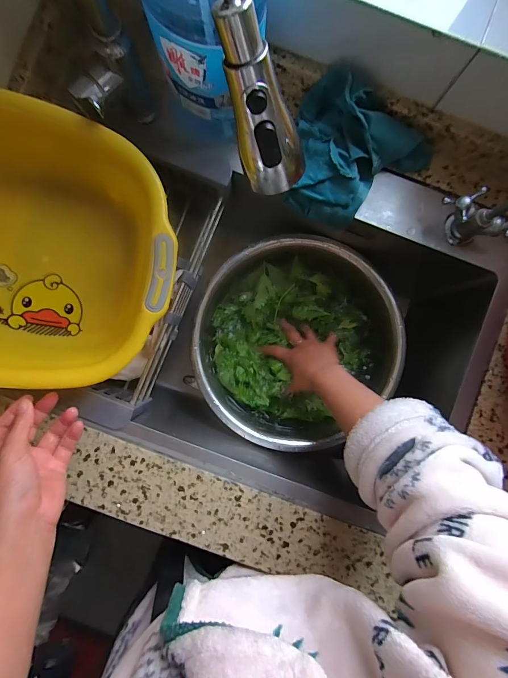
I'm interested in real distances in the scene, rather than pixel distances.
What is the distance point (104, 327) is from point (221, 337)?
0.19m

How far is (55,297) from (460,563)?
1.597 feet

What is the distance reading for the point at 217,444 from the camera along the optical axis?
22.84 inches

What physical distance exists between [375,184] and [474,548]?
1.355ft

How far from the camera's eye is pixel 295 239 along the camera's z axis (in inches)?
20.17

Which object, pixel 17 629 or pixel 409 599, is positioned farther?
pixel 17 629

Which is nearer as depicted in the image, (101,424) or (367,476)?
(367,476)

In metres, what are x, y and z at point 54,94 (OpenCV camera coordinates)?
(-0.256, -0.313, 0.420)

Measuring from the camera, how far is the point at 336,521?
1.376 feet

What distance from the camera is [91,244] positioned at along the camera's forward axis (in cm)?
44.2

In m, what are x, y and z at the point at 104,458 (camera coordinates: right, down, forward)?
(-0.188, 0.150, 0.413)

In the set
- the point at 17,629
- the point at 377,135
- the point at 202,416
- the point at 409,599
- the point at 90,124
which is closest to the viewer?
the point at 409,599

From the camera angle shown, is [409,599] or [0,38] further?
[0,38]

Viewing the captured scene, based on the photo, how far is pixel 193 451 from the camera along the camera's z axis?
1.365 feet

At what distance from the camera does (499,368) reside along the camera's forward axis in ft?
1.41

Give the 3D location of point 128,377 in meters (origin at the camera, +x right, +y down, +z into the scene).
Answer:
(-0.177, 0.054, 0.461)

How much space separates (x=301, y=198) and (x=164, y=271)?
0.20 metres

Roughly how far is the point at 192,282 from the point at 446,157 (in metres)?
0.38

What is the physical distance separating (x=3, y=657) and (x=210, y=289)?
42.7 cm

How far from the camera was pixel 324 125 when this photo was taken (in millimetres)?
399

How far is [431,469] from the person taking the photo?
252mm

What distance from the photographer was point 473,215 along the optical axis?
392mm

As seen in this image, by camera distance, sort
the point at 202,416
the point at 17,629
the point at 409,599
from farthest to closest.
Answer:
the point at 202,416, the point at 17,629, the point at 409,599
